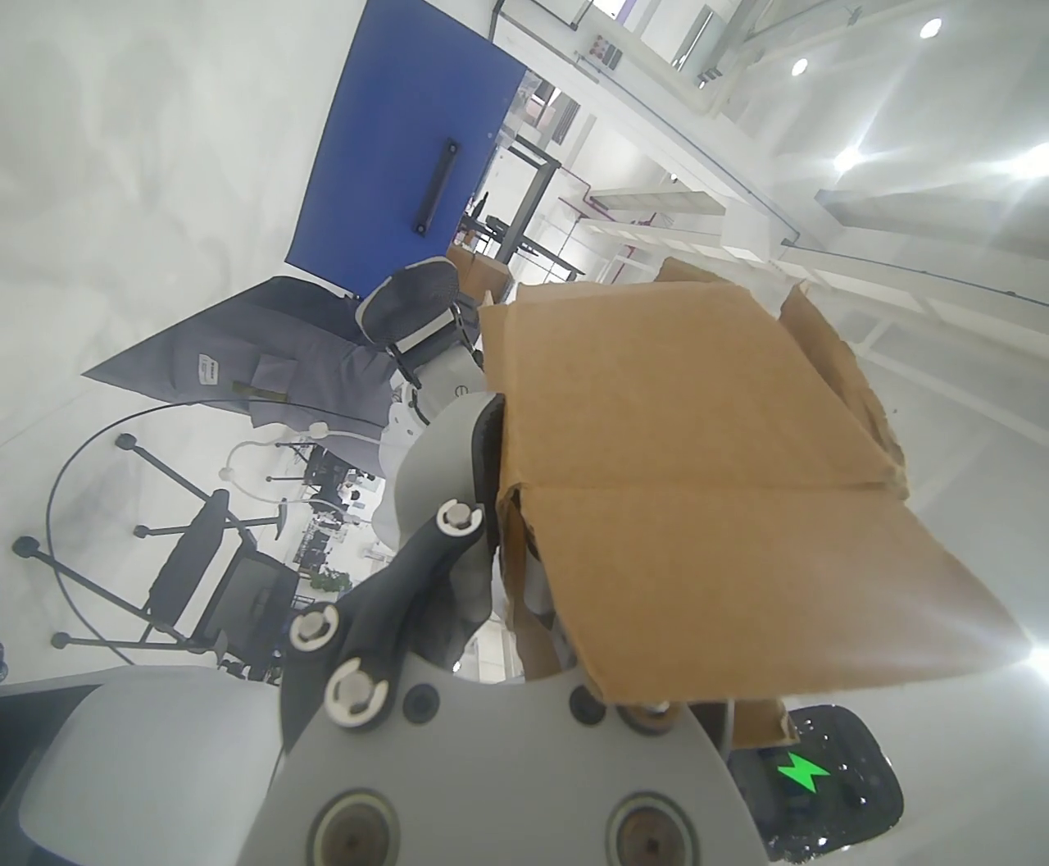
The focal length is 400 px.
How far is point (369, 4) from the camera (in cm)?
45.6
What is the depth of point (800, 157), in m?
4.81
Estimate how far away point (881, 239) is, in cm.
435.6
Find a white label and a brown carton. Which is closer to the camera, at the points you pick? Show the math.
White label: at (206, 365), depth ≈ 69.9 cm
Brown carton: at (726, 536), depth ≈ 7.9 cm
Comparison: 7.9 < 69.9
Answer: brown carton
